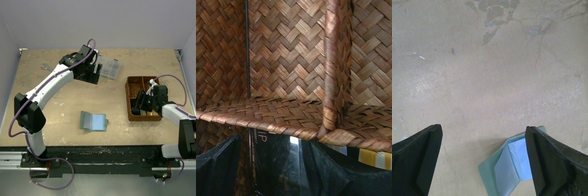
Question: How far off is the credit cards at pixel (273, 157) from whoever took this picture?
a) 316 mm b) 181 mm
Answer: b)

